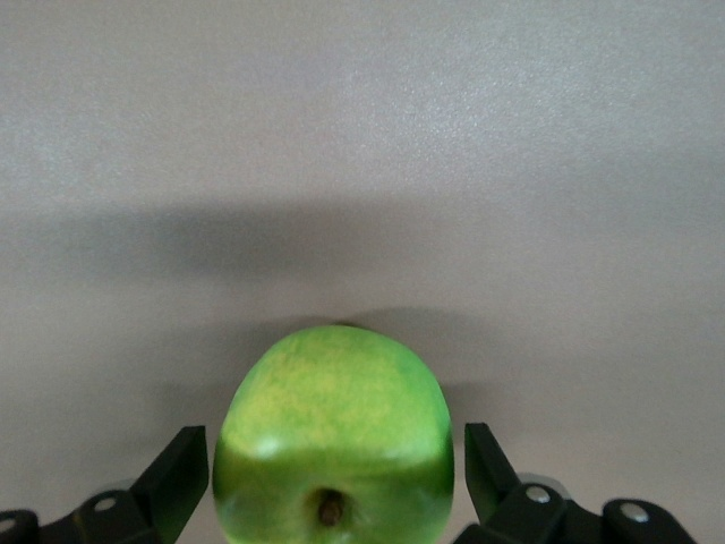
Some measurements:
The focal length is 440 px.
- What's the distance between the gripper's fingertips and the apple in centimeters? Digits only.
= 4.9
